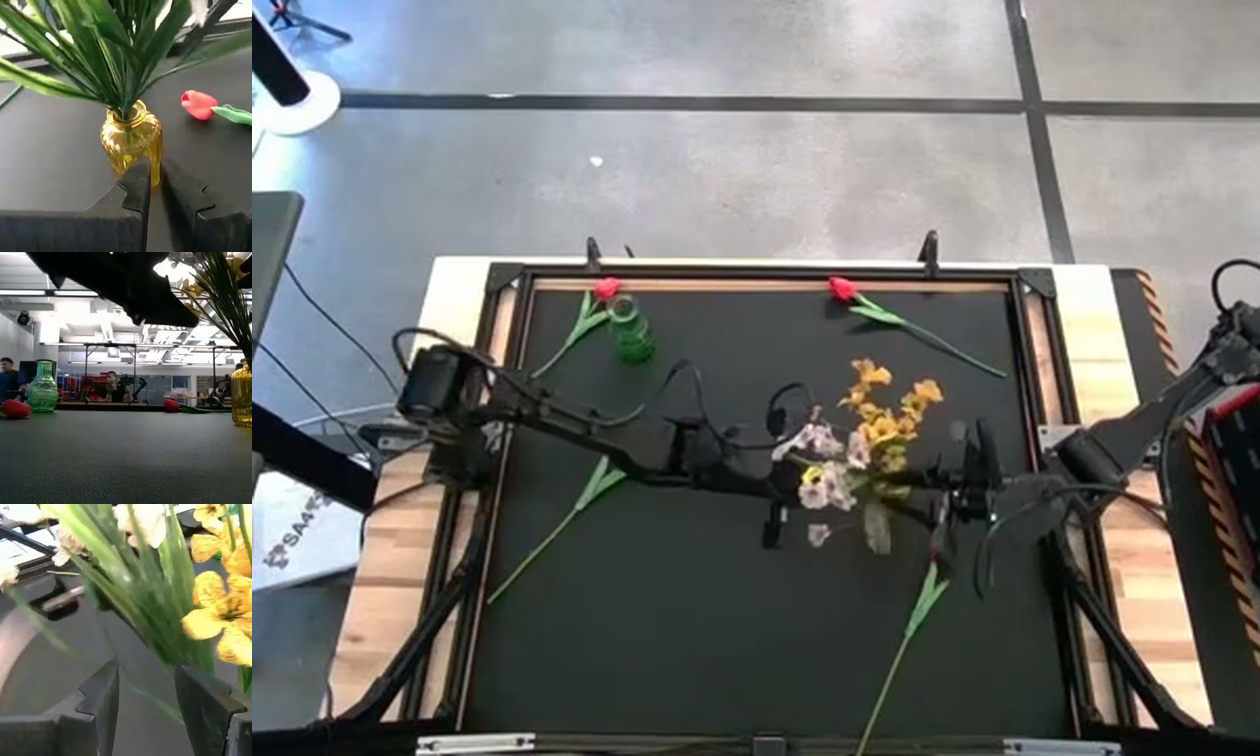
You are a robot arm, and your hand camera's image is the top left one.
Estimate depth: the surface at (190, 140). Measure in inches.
Measured from the camera, the surface at (190, 140) is 10.9 in away.
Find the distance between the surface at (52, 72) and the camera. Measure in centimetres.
The camera is separated from the surface at (52, 72) by 42.2 cm.
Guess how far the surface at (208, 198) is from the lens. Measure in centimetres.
The depth of the surface at (208, 198) is 6.5 cm.
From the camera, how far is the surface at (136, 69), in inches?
The distance from the camera to the surface at (136, 69) is 5.2 in.
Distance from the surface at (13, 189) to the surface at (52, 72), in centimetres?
Between the surface at (52, 72) and the surface at (13, 189), the distance is 22.8 cm.
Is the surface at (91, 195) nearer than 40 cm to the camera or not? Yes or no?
yes
